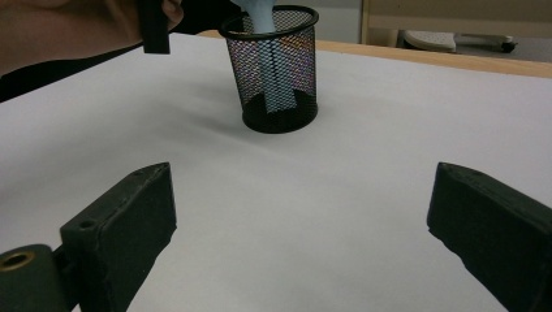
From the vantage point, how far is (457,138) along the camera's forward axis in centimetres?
24.5

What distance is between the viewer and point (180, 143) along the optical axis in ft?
0.958

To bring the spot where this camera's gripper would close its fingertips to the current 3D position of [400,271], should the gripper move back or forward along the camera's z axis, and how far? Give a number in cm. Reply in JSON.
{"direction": "forward", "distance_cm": 5.1}

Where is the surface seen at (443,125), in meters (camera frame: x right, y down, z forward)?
(0.156, -0.028, 0.261)

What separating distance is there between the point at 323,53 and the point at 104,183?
0.339m

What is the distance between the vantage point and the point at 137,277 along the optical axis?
2.79 inches

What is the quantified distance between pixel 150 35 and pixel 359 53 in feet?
1.061

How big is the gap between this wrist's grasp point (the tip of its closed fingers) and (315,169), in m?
0.127

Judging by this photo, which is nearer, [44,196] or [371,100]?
[44,196]

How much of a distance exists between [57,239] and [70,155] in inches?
4.75

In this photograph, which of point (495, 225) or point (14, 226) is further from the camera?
point (14, 226)

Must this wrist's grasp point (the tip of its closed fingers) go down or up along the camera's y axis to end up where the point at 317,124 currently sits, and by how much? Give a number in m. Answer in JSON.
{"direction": "up", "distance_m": 0.039}

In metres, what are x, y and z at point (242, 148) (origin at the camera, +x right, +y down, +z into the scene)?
(-0.031, -0.006, 0.271)

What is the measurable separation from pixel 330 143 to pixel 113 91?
13.41 inches

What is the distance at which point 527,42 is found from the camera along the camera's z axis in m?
1.678

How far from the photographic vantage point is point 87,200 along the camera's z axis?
0.241m

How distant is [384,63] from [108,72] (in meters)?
0.449

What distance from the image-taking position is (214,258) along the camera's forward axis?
0.185 m

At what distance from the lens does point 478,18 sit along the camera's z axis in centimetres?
113.5

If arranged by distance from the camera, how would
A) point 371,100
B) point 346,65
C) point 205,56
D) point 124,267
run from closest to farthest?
point 124,267 → point 371,100 → point 346,65 → point 205,56

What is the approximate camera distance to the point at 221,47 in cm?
50.9

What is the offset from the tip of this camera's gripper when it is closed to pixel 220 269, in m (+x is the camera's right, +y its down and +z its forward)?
(-0.043, 0.066, 0.066)

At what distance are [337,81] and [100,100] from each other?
32.8 centimetres

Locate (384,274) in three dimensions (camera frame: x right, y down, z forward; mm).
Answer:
(63, 69, 162)

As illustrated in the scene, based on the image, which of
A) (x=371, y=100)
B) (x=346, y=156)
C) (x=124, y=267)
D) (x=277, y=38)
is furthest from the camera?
(x=371, y=100)

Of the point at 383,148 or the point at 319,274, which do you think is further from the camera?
the point at 383,148

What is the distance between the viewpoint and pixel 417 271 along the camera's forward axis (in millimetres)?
162
